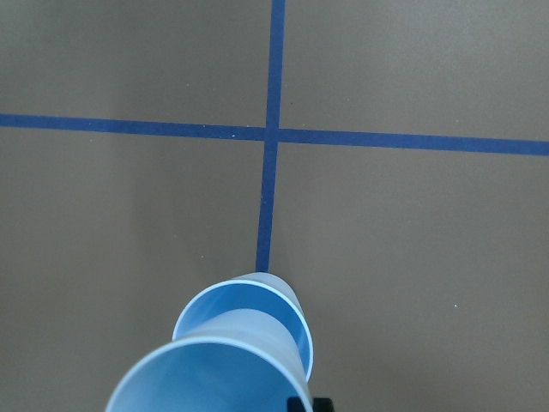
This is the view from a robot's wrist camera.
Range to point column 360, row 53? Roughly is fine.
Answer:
~29 cm
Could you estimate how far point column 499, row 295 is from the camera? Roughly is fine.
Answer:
~28 cm
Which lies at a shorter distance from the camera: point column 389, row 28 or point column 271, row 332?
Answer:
point column 271, row 332
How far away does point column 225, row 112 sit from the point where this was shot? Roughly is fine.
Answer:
~30 cm
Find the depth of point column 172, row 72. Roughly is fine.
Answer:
~30 cm
